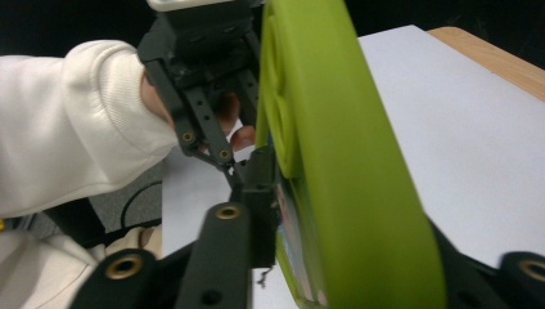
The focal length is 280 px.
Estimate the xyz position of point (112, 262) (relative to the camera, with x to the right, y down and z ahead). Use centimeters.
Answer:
(-3.7, 2.5, 6.5)

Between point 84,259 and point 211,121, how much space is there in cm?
32.8

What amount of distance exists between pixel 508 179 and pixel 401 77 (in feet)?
0.691

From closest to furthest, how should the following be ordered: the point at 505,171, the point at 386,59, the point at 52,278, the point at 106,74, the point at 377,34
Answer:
the point at 106,74, the point at 505,171, the point at 52,278, the point at 386,59, the point at 377,34

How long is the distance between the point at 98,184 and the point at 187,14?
0.243 metres

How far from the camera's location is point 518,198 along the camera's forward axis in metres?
0.273

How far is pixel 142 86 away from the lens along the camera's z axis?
215mm

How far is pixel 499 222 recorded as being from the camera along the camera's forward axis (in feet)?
0.852

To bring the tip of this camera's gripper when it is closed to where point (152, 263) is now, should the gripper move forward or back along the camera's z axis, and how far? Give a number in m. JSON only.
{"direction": "back", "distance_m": 0.047}

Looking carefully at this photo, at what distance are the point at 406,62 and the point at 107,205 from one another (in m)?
1.272

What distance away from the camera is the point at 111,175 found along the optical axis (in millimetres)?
281

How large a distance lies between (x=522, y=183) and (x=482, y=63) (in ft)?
0.892

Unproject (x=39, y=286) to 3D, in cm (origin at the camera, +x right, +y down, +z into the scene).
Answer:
(-26.9, 15.3, 32.1)

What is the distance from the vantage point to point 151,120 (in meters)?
0.235

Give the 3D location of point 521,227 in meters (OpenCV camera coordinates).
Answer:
(0.228, 0.067, 0.254)

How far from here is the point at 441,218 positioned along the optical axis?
269 millimetres

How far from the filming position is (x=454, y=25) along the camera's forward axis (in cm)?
133.2

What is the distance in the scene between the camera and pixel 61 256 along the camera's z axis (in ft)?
1.142

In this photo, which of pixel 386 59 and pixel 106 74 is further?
pixel 386 59

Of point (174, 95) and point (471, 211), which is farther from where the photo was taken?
point (471, 211)

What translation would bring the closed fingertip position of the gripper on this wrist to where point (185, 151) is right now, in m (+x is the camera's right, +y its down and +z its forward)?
(-0.058, -0.008, 0.048)

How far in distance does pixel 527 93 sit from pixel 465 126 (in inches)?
4.75

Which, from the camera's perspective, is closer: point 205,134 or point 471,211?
point 205,134

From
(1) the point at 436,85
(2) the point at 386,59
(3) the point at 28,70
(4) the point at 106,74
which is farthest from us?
(2) the point at 386,59

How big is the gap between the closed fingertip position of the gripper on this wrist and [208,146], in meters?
0.065

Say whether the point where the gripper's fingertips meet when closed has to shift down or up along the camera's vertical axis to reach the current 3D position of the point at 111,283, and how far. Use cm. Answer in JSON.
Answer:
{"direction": "down", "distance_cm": 2.1}

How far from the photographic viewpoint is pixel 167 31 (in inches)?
5.49
